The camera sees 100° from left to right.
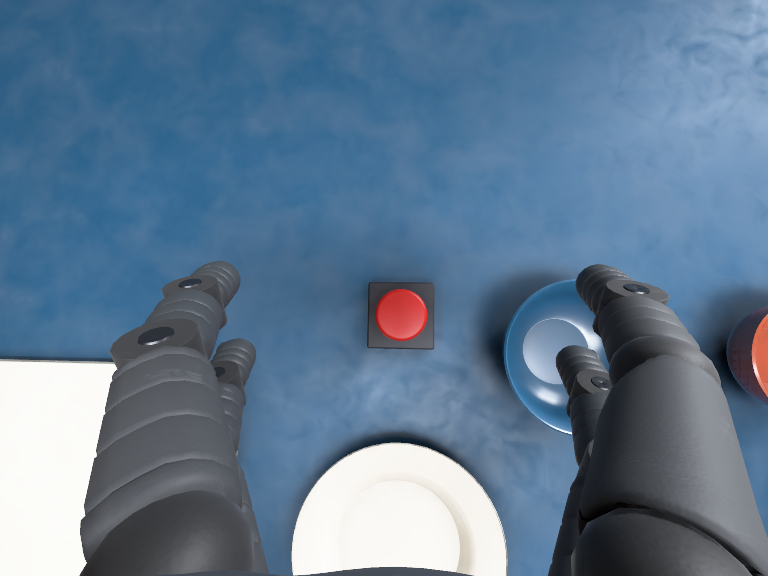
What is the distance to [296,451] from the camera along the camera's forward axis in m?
0.297

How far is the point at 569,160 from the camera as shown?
1.030ft

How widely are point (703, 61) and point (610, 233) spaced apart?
201 mm

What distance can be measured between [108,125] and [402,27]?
0.328m

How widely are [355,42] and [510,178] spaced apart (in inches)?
8.55

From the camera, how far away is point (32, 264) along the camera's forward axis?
328 mm

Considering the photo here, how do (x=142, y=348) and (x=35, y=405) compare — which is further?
(x=35, y=405)

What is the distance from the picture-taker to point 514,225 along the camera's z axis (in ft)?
1.016

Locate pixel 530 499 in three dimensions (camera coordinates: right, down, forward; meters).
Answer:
(0.130, 0.187, 0.284)

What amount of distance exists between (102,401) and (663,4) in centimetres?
67.3

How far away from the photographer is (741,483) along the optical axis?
4.3 centimetres

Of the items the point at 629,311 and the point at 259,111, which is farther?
the point at 259,111

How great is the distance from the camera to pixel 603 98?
319 millimetres

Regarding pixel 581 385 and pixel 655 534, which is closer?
pixel 655 534

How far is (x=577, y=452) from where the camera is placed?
0.097 metres

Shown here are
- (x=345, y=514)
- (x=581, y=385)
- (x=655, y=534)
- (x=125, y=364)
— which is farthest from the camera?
(x=345, y=514)

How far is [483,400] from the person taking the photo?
0.294 meters

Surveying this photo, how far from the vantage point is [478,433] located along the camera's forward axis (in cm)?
29.1

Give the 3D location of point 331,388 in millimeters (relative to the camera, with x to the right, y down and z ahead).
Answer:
(-49, 95, 301)

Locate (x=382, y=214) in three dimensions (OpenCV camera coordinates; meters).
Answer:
(-0.001, -0.073, 0.317)

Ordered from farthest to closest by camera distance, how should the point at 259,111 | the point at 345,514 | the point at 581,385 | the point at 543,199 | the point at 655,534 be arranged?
the point at 259,111 → the point at 543,199 → the point at 345,514 → the point at 581,385 → the point at 655,534

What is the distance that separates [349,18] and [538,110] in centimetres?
22.1

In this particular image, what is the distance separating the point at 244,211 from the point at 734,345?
0.453 m
